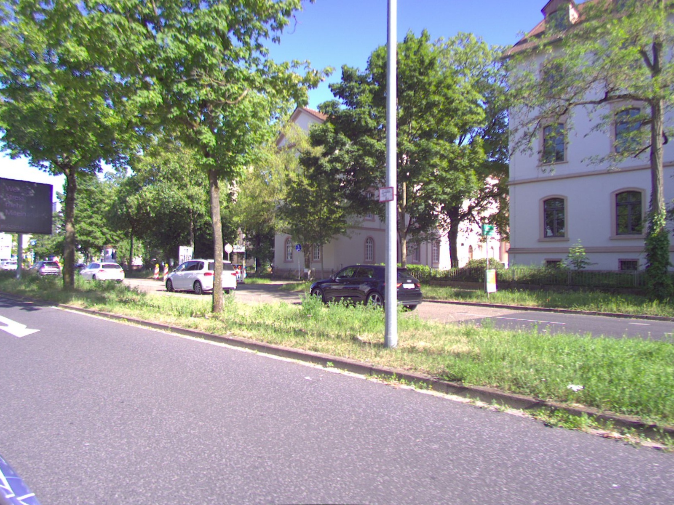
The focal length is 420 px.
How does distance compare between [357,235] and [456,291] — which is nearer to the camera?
[456,291]

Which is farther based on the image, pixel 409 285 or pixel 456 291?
pixel 456 291

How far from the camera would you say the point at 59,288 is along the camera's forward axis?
15651 mm

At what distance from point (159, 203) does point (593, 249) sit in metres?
34.6

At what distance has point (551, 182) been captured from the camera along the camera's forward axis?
2411 cm

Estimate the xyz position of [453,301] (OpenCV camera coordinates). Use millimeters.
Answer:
(4733, 1935, 17212)

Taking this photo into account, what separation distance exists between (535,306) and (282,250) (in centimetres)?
2860

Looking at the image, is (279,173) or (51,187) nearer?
(51,187)

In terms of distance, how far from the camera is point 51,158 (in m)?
14.8

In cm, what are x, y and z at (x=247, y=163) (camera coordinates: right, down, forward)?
(-198, -192, 922)

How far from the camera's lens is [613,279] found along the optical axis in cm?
1868

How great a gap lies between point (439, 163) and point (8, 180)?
22.5 metres

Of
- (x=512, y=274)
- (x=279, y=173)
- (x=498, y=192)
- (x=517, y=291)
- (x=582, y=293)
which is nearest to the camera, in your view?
(x=582, y=293)

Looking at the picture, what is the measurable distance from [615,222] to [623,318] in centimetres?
1157

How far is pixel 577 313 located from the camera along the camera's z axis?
14024mm

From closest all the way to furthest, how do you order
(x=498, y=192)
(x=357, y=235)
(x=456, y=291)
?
(x=456, y=291) → (x=498, y=192) → (x=357, y=235)

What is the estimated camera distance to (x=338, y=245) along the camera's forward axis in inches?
1410

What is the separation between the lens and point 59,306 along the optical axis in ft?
41.6

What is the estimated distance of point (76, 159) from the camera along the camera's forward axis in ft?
54.1

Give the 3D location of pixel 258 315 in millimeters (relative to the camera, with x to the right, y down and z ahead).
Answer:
(-1746, 1357, 9312)

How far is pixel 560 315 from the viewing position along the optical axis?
44.9 ft

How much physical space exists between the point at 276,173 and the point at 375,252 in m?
11.8

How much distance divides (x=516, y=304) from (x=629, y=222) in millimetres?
16566
